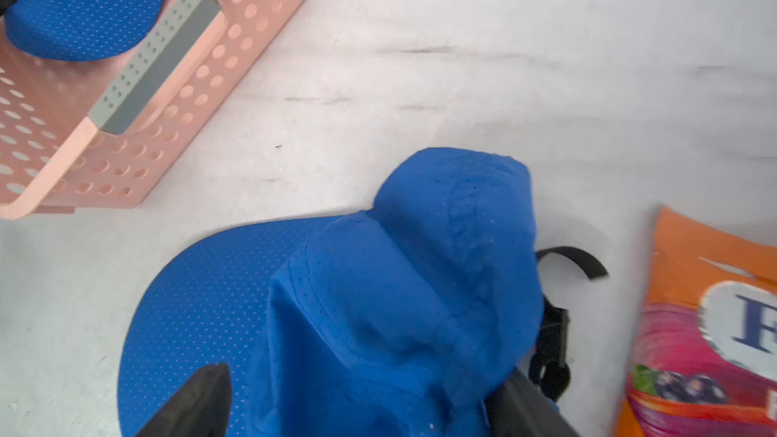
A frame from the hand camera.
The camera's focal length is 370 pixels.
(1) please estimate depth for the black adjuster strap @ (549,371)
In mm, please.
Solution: 192 millimetres.
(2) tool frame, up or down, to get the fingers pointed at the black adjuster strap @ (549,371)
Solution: Down.
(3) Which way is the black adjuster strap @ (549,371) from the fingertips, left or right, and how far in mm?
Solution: Right: 99 millimetres.
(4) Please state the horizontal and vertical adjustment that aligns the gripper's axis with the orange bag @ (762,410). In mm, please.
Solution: Right: 170 millimetres and down: 64 millimetres.
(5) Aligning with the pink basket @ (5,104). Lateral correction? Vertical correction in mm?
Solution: Left: 240 millimetres and up: 14 millimetres.
